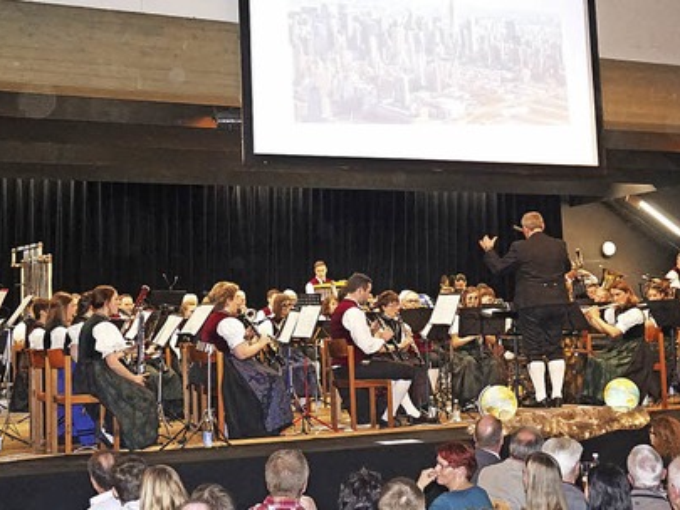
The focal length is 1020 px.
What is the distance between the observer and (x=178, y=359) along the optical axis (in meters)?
9.61

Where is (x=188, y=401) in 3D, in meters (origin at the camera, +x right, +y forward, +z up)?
(-1.17, 7.96, -1.14)

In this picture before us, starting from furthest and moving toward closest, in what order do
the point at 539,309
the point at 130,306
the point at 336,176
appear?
the point at 336,176
the point at 130,306
the point at 539,309

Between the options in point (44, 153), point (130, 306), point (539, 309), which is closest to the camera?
point (539, 309)

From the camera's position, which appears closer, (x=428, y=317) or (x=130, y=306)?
(x=428, y=317)

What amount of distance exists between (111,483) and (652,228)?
14592 millimetres

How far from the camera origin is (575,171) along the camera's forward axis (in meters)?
9.00

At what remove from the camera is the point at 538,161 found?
880 centimetres

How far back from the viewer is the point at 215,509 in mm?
3281

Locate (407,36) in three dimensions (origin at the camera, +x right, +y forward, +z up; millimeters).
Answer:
(562, 8531, 1833)

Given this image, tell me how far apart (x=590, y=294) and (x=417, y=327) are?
9.30ft

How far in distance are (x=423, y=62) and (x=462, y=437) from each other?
322 centimetres

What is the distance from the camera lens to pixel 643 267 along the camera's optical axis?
1737 centimetres

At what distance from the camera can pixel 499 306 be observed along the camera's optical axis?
8.73 metres

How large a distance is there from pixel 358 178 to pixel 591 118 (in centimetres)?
671

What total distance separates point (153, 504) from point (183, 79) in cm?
561

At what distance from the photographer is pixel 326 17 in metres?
8.28

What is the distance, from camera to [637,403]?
7891 millimetres

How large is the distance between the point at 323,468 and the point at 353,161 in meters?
2.73

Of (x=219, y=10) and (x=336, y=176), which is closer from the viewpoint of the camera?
(x=219, y=10)

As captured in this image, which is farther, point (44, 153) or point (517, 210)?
point (517, 210)

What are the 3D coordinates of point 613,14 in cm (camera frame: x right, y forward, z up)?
(270, 1002, 238)

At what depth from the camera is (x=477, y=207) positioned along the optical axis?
697 inches
